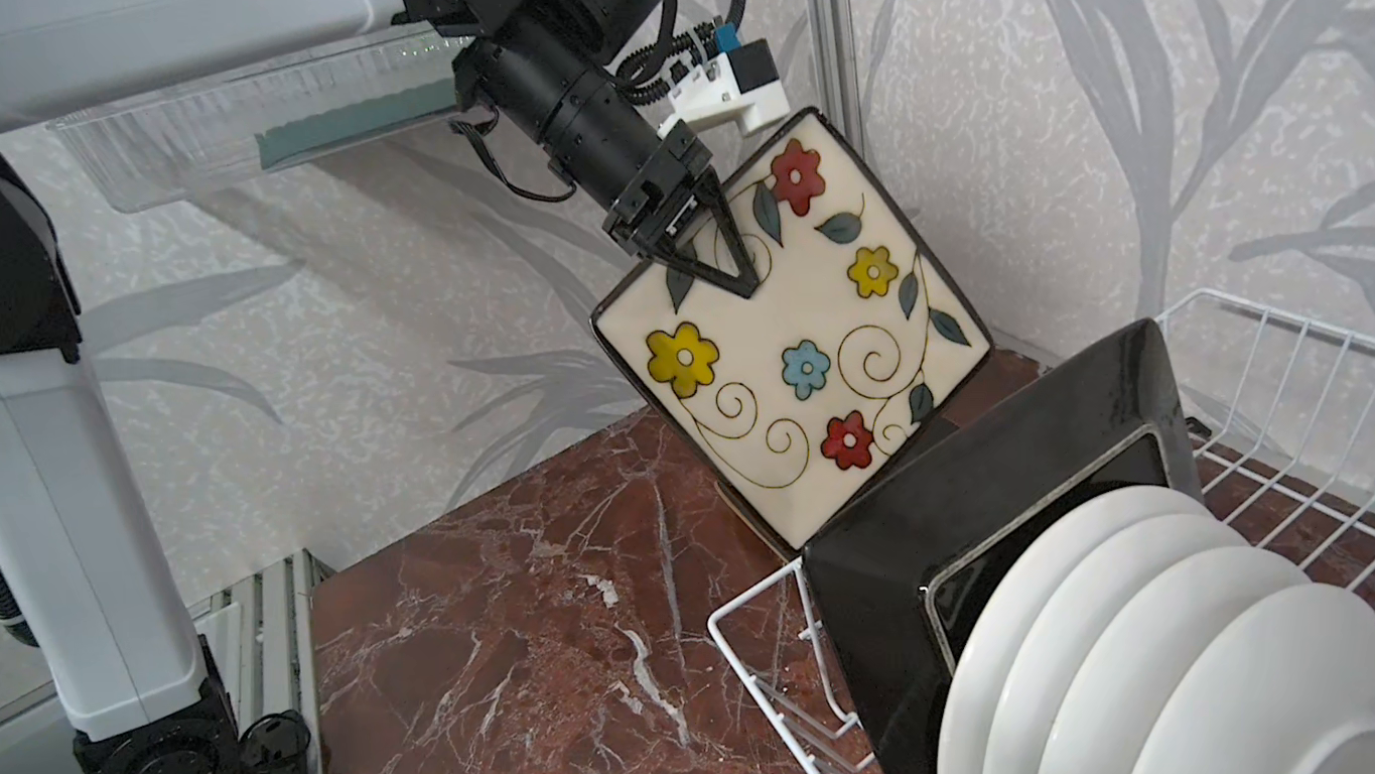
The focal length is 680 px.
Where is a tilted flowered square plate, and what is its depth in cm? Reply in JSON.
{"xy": [806, 334], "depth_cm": 48.6}
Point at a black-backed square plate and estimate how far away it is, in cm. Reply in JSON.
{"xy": [994, 510], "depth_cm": 28.5}
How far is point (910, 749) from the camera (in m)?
0.293
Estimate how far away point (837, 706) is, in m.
0.457
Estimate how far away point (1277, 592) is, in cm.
25.4
